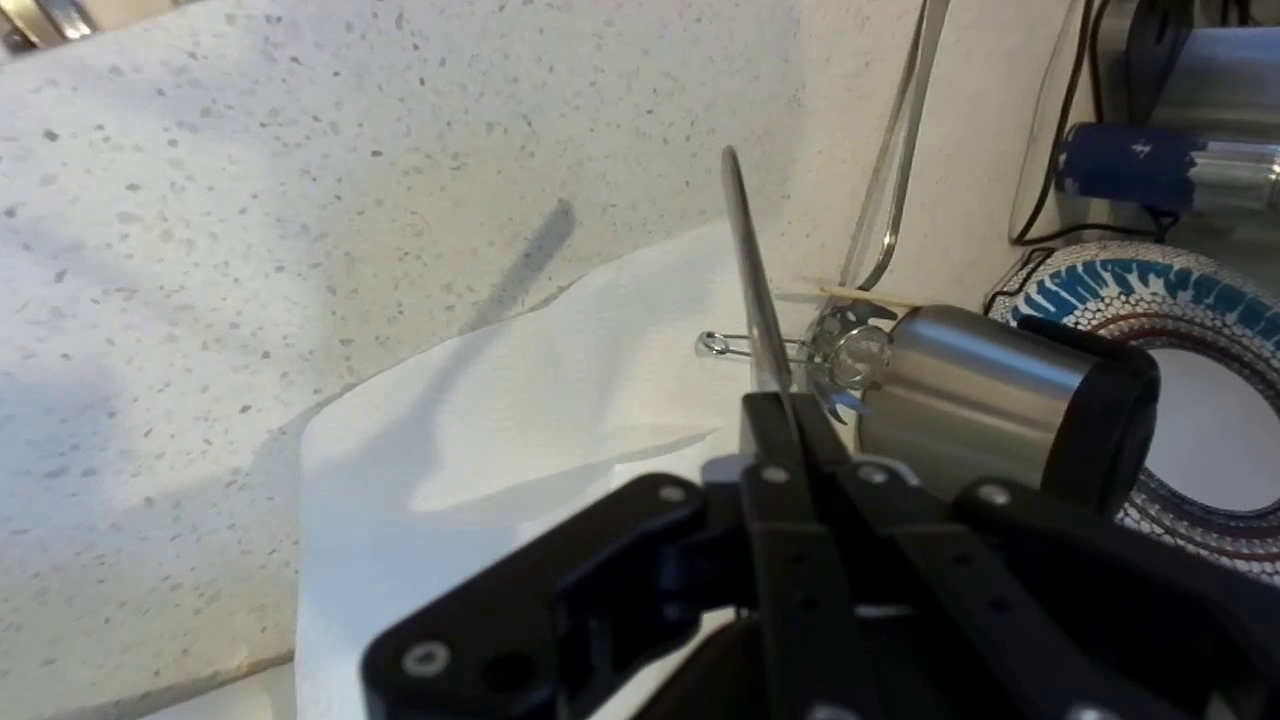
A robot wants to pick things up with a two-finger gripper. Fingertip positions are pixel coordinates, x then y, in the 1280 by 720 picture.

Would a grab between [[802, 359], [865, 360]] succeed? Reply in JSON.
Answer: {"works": true}

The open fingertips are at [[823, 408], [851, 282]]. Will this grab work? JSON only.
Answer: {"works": true}

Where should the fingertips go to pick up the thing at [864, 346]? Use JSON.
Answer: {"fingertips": [[825, 407], [859, 282]]}

